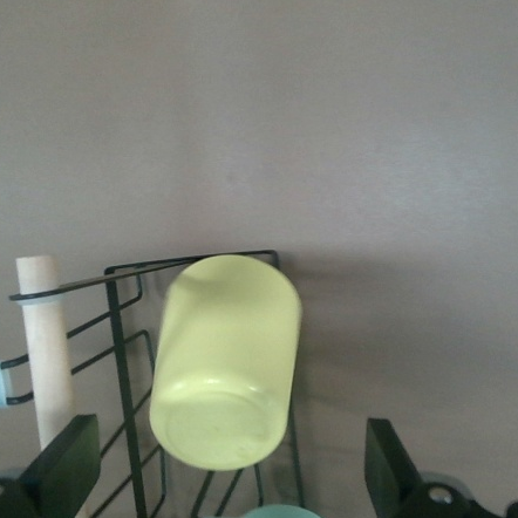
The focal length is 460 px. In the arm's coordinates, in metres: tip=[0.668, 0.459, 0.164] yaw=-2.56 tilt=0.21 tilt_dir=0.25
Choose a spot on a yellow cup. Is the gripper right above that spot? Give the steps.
Yellow cup: pixel (226, 361)
Spot straight below the gripper: (247, 411)
Offset right in the picture ≈ -0.009 m
Offset up in the picture ≈ 0.019 m
Picture right, in the arm's axes = (cos(yaw), sin(yaw)) = (cos(-2.56), sin(-2.56)) = (-0.836, -0.549)
Picture up, in the arm's axes = (-sin(yaw), cos(yaw)) = (0.549, -0.836)
Move = offset right × picture right + offset up × picture up = -0.009 × (-0.836, -0.549) + 0.019 × (0.549, -0.836) = (0.018, -0.011) m
Target = tip + move = (0.668, 0.459) + (0.018, -0.011) = (0.686, 0.448) m
Length of the move = √(0.018² + (-0.011)²) = 0.021 m
Lined up (within 0.02 m)? 0.021 ≥ 0.02, so no
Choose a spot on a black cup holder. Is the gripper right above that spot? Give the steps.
Black cup holder: pixel (122, 367)
Spot straight below the gripper: (247, 411)
Offset right in the picture ≈ -0.133 m
Offset up in the picture ≈ -0.027 m (measured parallel to the ground, though from here the point appears above the landing spot)
Picture right, in the arm's axes = (cos(yaw), sin(yaw)) = (cos(-2.56), sin(-2.56)) = (-0.836, -0.549)
Picture up, in the arm's axes = (-sin(yaw), cos(yaw)) = (0.549, -0.836)
Move = offset right × picture right + offset up × picture up = -0.133 × (-0.836, -0.549) + (-0.027) × (0.549, -0.836) = (0.096, 0.096) m
Target = tip + move = (0.668, 0.459) + (0.096, 0.096) = (0.764, 0.555) m
Length of the move = √(0.096² + 0.096²) = 0.136 m
Lined up (within 0.02 m)? 0.136 ≥ 0.02, so no
